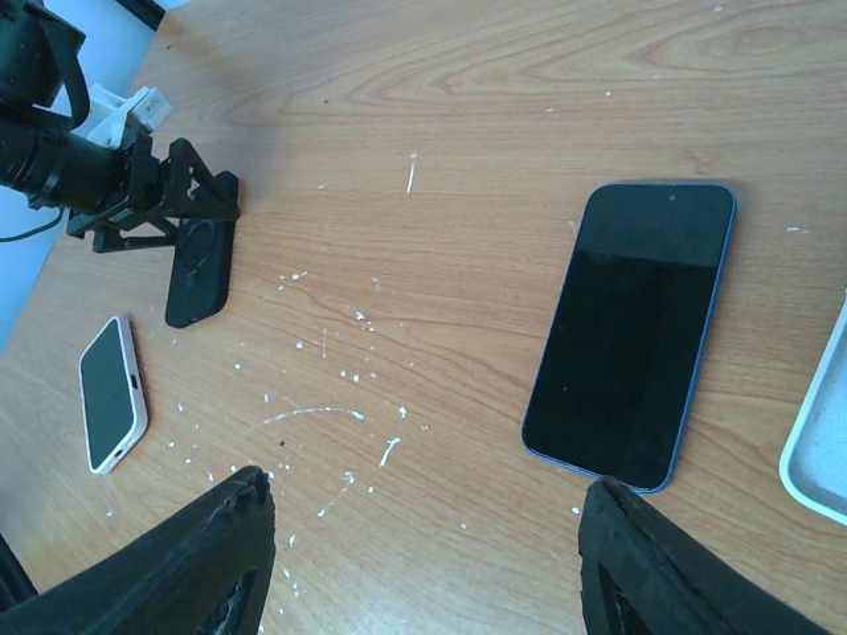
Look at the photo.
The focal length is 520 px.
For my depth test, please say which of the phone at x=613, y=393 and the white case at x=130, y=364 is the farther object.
white case
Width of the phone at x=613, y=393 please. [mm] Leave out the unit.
71
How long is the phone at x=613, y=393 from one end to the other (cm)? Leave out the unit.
14.7
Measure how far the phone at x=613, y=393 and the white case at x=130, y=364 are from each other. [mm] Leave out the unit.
438
